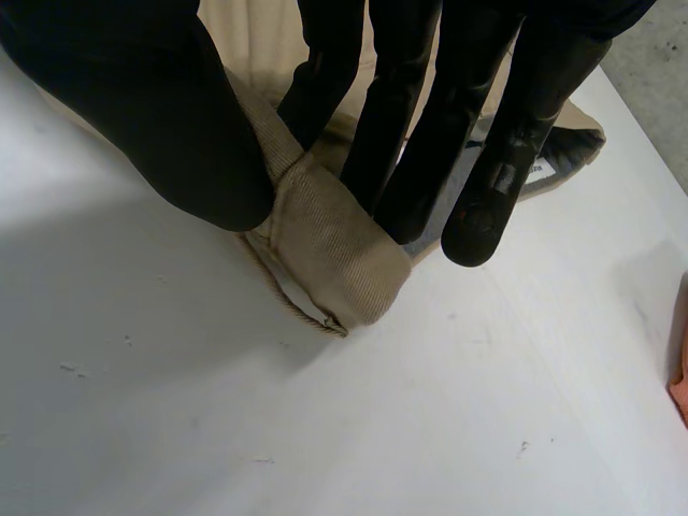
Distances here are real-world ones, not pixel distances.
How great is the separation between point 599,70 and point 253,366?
68.3 cm

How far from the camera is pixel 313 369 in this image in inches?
6.14

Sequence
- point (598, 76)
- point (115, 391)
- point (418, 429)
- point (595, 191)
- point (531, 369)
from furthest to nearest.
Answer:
point (598, 76) > point (595, 191) > point (531, 369) > point (418, 429) > point (115, 391)

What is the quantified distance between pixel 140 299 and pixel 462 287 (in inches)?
6.22

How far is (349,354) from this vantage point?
168 millimetres

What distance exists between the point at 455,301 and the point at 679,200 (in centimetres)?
53.7

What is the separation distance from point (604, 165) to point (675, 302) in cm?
15.0

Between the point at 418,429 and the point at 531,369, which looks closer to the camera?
the point at 418,429

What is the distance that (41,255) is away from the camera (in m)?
0.122

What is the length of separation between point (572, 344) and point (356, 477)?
0.598ft

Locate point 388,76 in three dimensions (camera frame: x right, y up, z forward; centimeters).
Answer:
(1.5, 5.6, 13.2)

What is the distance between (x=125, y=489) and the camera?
11.0 centimetres

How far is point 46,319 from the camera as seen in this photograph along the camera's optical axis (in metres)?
0.116

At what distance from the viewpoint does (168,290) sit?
0.453ft

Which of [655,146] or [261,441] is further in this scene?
[655,146]

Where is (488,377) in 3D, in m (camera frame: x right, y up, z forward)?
(0.073, -0.061, 0.207)

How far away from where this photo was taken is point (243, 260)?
0.518 ft

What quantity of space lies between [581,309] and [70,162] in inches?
11.86

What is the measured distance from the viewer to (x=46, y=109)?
0.141 meters

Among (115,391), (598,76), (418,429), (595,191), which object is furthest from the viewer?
(598,76)

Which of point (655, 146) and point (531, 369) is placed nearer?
point (531, 369)

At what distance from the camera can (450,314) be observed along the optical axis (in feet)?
0.694

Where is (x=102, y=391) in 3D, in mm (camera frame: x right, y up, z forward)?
(-66, -38, 116)
